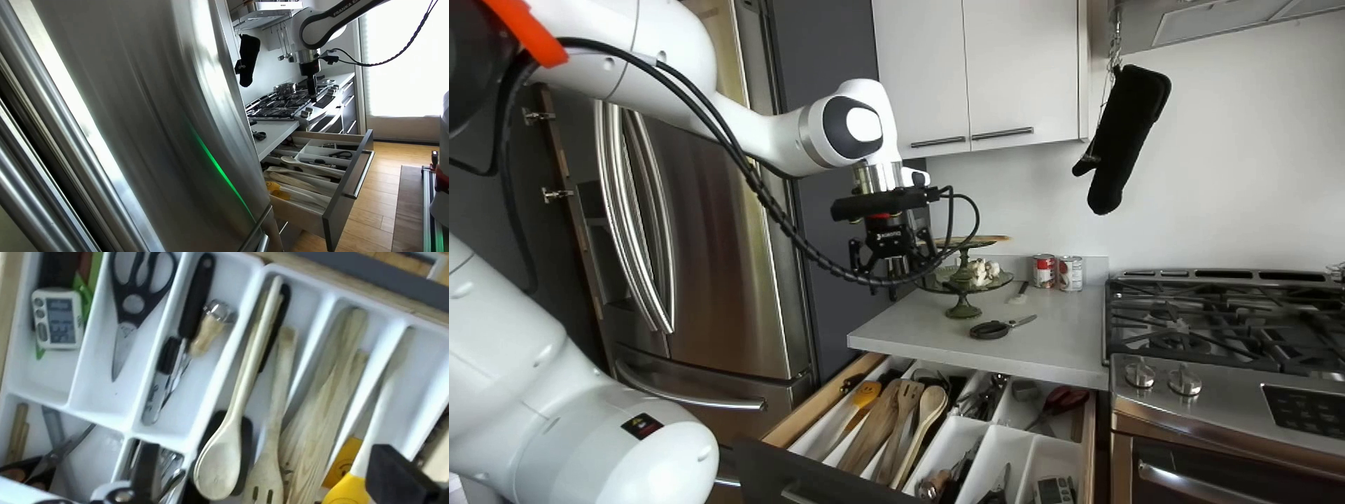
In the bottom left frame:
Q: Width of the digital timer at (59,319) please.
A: 6.4 centimeters
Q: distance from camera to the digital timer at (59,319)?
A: 51.7 centimeters
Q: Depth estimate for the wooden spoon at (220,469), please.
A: 51.6 centimeters
